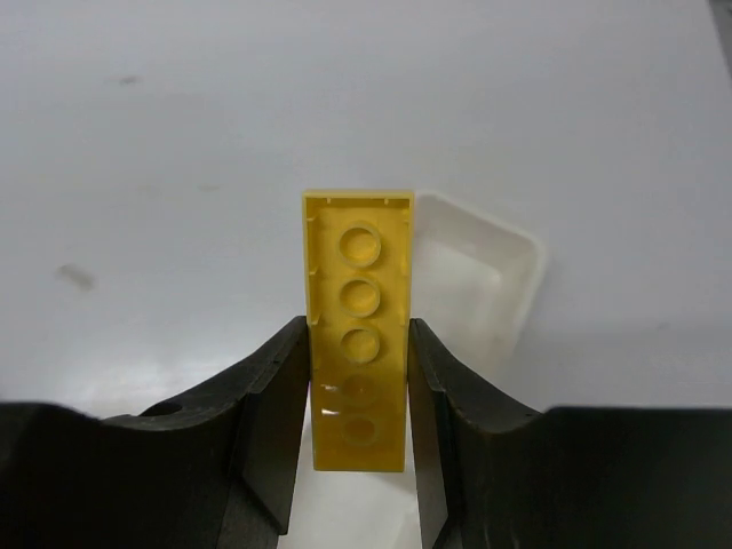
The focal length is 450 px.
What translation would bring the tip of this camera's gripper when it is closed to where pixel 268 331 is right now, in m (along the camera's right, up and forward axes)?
(-0.072, -0.024, 0.175)

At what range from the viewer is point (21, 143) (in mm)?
348

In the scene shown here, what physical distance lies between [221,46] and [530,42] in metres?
0.267

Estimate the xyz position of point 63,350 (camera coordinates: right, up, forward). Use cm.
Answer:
(-22.1, -5.6, 31.4)

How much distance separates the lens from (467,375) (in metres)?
0.095

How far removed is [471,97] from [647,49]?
17.1 centimetres

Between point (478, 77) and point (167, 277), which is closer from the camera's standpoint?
point (167, 277)

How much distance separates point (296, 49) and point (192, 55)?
87 millimetres

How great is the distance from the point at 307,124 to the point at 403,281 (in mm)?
266

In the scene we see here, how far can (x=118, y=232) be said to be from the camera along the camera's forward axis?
1.101 ft

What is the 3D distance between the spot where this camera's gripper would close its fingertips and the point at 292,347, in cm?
3.8

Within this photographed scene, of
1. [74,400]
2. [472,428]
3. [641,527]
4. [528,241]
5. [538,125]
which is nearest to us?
[641,527]

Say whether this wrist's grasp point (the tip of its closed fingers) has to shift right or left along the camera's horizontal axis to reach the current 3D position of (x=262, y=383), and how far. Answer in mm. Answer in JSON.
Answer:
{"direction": "left", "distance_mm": 17}

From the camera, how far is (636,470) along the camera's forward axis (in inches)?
1.23

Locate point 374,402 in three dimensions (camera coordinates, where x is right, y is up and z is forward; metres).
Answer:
(-0.001, -0.043, 0.146)

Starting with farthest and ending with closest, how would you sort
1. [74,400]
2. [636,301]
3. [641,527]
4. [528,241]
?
[636,301], [74,400], [528,241], [641,527]

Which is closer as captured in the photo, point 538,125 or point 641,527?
point 641,527

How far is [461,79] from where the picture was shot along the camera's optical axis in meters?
0.379

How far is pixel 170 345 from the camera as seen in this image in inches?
12.54

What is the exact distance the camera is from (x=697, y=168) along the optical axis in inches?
14.56

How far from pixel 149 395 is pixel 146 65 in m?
0.266

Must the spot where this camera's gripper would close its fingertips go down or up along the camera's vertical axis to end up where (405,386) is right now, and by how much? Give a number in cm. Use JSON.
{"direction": "down", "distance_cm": 1.8}

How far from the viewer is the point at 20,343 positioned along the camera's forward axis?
314 millimetres

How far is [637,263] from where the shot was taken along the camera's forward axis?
0.348 m

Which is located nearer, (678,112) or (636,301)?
(636,301)

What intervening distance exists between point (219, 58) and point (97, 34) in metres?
0.105

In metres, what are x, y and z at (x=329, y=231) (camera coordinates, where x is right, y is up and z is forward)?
(-0.014, 0.012, 0.132)
